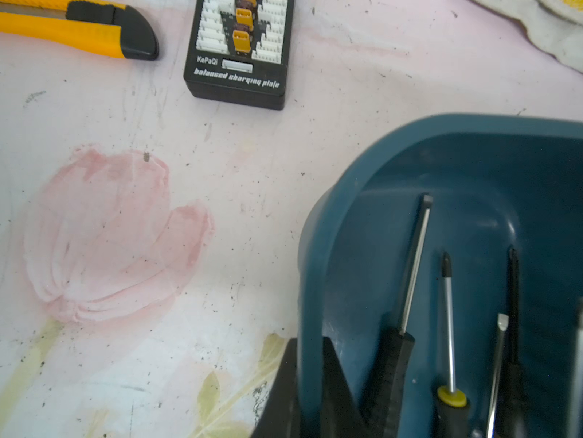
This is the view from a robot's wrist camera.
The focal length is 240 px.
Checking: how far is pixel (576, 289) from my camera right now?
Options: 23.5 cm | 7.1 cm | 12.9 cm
12.9 cm

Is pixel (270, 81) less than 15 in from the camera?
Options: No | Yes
Yes

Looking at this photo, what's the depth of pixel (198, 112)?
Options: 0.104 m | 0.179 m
0.179 m

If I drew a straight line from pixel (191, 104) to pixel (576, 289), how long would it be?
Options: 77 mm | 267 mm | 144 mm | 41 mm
267 mm

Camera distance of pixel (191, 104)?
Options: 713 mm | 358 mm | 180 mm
180 mm

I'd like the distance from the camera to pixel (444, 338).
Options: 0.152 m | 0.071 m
0.152 m

